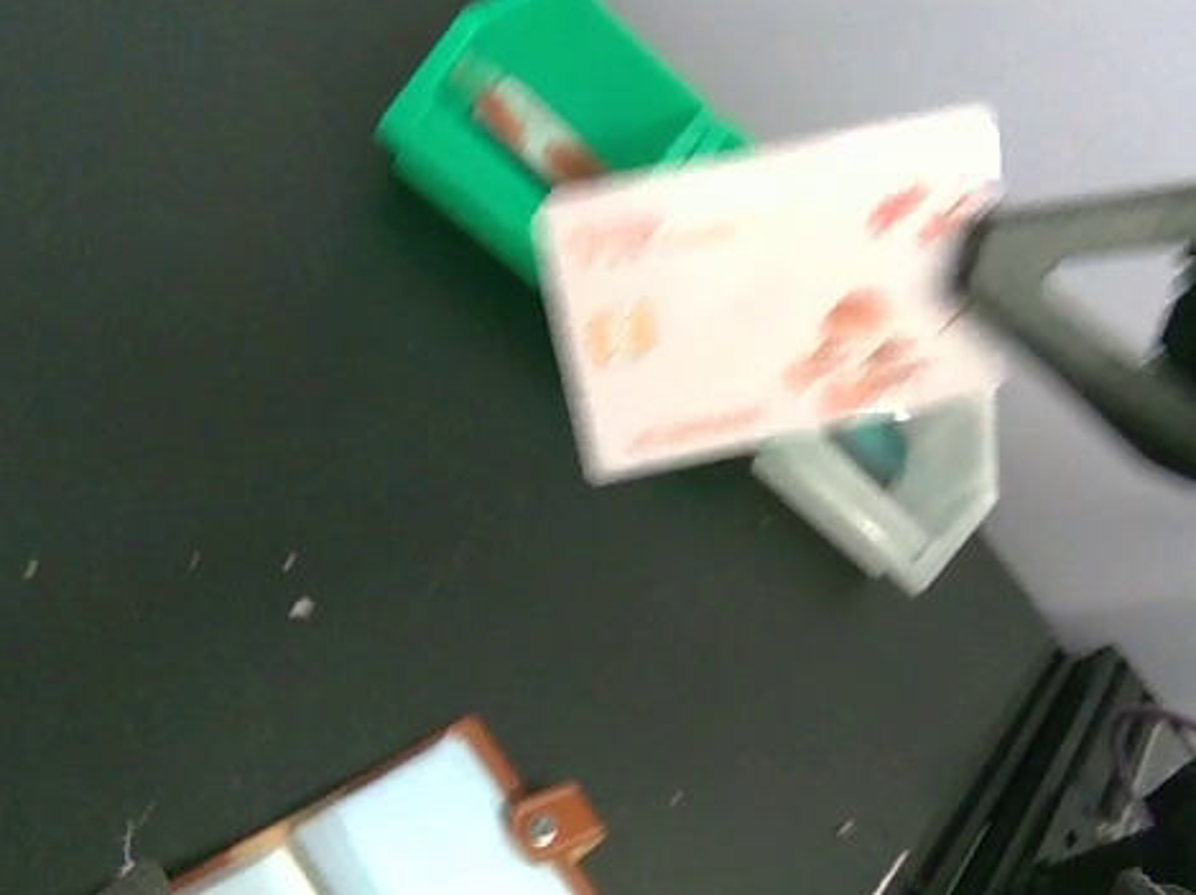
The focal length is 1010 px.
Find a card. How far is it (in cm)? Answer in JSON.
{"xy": [748, 299], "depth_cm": 19.4}
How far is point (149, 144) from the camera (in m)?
0.397
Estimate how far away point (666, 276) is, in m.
0.192
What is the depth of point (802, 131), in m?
0.753
